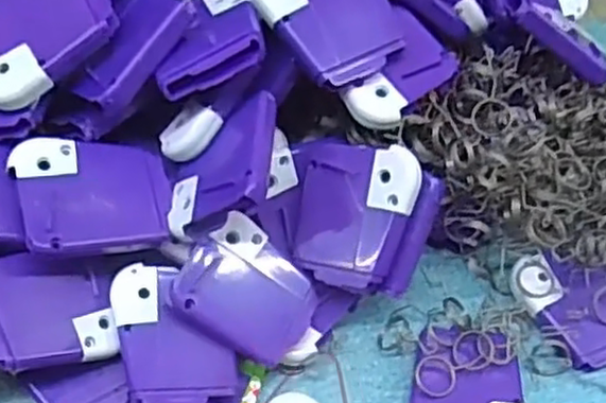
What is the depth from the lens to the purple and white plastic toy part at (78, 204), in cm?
31.9
